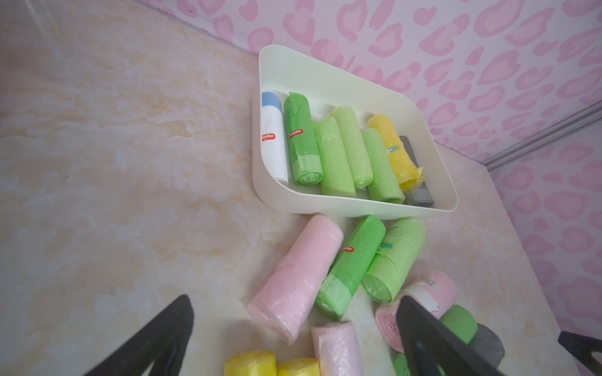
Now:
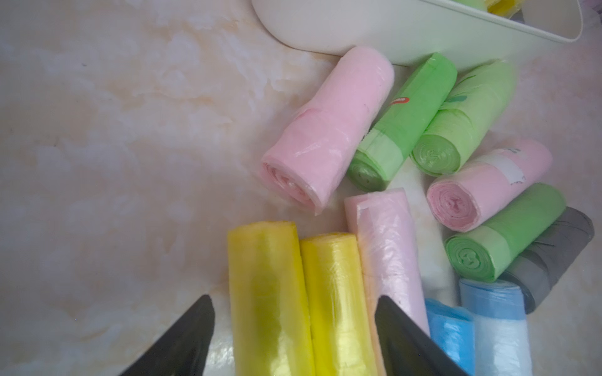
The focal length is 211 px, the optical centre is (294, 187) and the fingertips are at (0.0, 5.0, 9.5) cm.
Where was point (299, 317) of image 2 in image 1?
out of view
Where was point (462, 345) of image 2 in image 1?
out of view
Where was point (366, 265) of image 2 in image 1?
out of view
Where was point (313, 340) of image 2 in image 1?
out of view
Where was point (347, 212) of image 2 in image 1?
[313, 340]
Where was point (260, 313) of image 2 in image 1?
out of view
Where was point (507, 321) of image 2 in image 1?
out of view
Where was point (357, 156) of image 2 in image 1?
[319, 295]
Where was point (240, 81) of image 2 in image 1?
[241, 235]
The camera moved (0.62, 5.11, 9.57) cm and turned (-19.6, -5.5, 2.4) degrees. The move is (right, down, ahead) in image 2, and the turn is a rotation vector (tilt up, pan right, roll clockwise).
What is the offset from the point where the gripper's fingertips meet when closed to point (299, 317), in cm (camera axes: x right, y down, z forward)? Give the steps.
In image 1: out of view, so can't triangulate
Depth ≈ 12.6 cm
Right of the camera ≈ 0.3 cm
Down from the camera ≈ 7.3 cm
From the fingertips = (right, down, depth) − fingertips = (0.3, 7.3, 12.6) − (0.0, 5.0, 9.5) = (0.3, 2.3, 3.1) cm
If I closed now, would that point be between the fingertips? no
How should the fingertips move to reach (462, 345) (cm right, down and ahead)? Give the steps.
In image 1: out of view, so can't triangulate
Depth ≈ 16.1 cm
Right of the camera ≈ 12.9 cm
Down from the camera ≈ 11.4 cm
From the fingertips = (right, down, depth) − fingertips = (12.9, 11.4, 16.1) − (0.0, 5.0, 9.5) = (12.9, 6.4, 6.6) cm
If I closed now, would that point be between the fingertips? no
